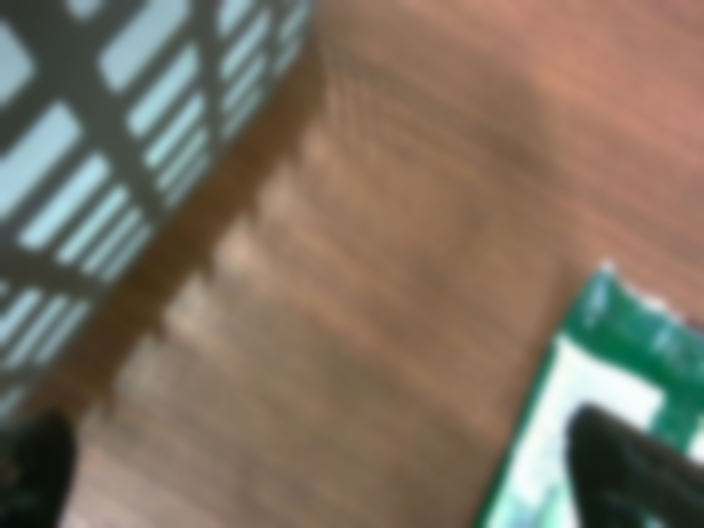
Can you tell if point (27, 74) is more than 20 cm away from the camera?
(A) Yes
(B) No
B
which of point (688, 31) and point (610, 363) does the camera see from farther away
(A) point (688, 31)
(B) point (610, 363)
A
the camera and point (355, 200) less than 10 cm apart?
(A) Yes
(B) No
B
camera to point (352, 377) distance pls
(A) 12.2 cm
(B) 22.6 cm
B
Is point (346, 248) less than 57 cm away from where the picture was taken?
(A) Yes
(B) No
A
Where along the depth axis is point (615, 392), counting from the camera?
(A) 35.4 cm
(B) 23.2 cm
B
